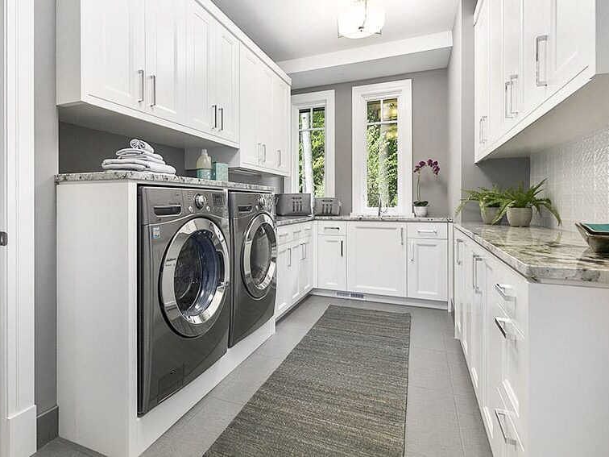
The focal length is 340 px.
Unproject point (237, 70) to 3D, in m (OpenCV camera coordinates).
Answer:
(-0.57, -1.33, 2.86)

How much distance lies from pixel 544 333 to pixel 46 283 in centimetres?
182

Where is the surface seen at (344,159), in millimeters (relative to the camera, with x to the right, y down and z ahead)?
(511, -881, 4385)

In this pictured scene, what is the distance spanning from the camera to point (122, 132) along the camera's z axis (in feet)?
7.26

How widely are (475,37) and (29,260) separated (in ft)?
10.8

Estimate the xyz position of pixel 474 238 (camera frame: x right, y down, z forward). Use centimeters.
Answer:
(83, 5, 168)

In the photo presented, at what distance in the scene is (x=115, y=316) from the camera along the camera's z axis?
137 cm

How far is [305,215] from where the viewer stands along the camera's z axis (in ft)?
12.8

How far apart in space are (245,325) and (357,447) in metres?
1.02

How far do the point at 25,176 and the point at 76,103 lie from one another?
0.41 meters

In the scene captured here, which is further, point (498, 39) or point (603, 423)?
point (498, 39)

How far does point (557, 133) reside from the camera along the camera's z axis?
5.86ft

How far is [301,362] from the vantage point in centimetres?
227

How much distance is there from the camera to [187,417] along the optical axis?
5.46ft

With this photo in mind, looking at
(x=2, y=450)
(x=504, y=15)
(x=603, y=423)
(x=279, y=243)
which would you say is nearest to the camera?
(x=603, y=423)

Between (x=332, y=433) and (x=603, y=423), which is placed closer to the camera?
(x=603, y=423)

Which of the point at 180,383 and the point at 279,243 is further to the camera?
the point at 279,243

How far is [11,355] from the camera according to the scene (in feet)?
4.39

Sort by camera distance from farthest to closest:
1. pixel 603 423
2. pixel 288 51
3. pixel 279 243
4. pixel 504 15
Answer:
1. pixel 288 51
2. pixel 279 243
3. pixel 504 15
4. pixel 603 423

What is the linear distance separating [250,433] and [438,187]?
3.37m

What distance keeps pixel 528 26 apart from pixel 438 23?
6.87ft

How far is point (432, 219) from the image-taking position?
11.2ft

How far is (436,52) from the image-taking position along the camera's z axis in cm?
351
